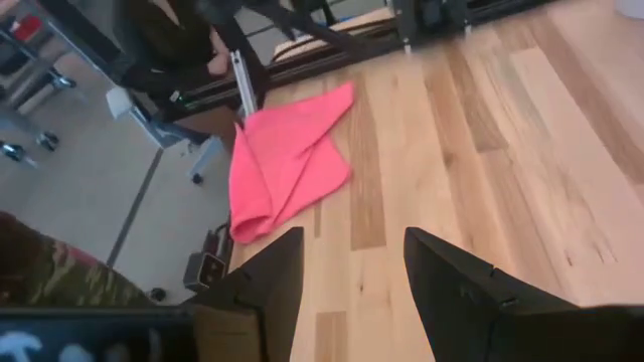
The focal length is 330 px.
Compute the lateral displacement of the pink towel near [287, 166] from the center of the fingertips. Report lengths in cm. Round it.
Left 7 centimeters
The pink towel near [287, 166] — how far ahead of the fingertips along the approach axis in cm? Round it.
42 centimeters
